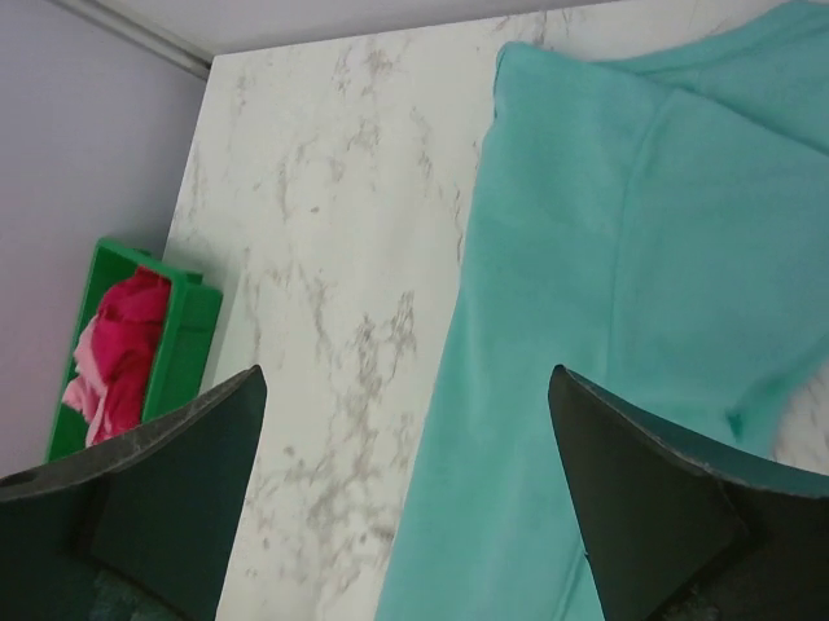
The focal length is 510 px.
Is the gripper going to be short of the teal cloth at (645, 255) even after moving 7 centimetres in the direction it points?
Yes
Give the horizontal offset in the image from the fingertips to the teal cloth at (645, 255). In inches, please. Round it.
5 inches right
